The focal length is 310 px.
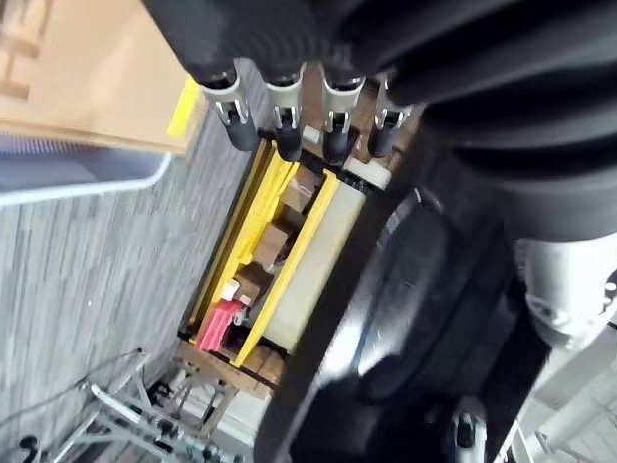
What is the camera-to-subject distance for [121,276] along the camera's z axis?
1.369m

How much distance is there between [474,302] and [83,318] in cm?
149.9

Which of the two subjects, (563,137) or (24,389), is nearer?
(563,137)

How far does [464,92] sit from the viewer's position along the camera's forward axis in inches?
2.48

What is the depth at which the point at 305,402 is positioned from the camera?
0.140m

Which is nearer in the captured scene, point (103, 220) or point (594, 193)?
point (594, 193)

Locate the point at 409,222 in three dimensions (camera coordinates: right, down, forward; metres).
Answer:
(0.062, -0.005, 0.190)

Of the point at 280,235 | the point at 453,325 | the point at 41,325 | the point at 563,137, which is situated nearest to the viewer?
the point at 563,137

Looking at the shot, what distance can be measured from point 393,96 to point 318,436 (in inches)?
7.66

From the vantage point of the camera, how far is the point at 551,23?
0.045m

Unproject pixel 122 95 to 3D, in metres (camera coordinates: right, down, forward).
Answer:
(-0.174, -0.128, 0.309)

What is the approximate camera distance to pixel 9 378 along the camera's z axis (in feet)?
3.451

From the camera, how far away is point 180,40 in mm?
72

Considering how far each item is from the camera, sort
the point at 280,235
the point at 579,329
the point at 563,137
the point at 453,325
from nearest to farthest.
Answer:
the point at 563,137
the point at 579,329
the point at 453,325
the point at 280,235

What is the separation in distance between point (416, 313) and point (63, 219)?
110.3 centimetres

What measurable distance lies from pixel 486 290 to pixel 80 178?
1.518ft

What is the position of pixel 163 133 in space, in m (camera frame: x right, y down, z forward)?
(-0.168, -0.113, 0.379)

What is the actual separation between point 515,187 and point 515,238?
0.133 ft

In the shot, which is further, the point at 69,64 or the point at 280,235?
the point at 280,235

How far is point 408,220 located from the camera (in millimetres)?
188

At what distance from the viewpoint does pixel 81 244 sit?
106.8 centimetres

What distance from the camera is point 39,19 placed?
0.729 feet

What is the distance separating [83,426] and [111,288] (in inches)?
30.75
